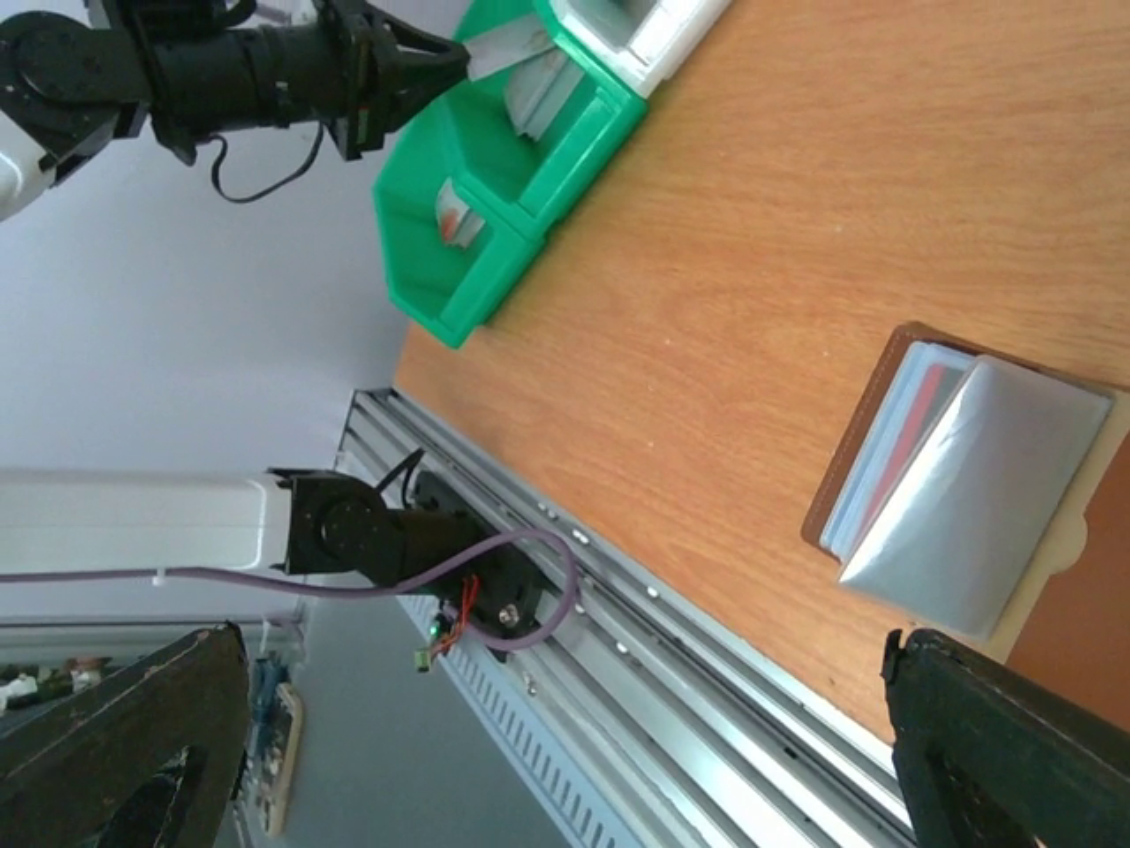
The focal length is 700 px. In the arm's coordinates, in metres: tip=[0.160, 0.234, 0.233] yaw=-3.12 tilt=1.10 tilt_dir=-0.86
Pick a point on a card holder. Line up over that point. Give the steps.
Card holder: pixel (1062, 635)
Where the gripper would land: (1069, 648)
Offset right in the picture ≈ -0.002 m
Offset up in the picture ≈ 0.003 m
Picture right, in the arm's axes = (cos(yaw), sin(yaw)) = (cos(-3.12), sin(-3.12)) = (-1.000, -0.022)
Picture up, in the arm's axes = (-sin(yaw), cos(yaw)) = (0.022, -1.000)
Move = offset right · picture right + offset up · picture up = -0.002 · (-1.000, -0.022) + 0.003 · (0.022, -1.000) = (0.002, -0.003) m
Target = tip + move = (0.160, 0.234) + (0.002, -0.003) = (0.162, 0.231) m
Length of the move = √(0.002² + (-0.003)²) = 0.004 m
Already lined up (within 0.02 m)? 0.004 < 0.02, so yes
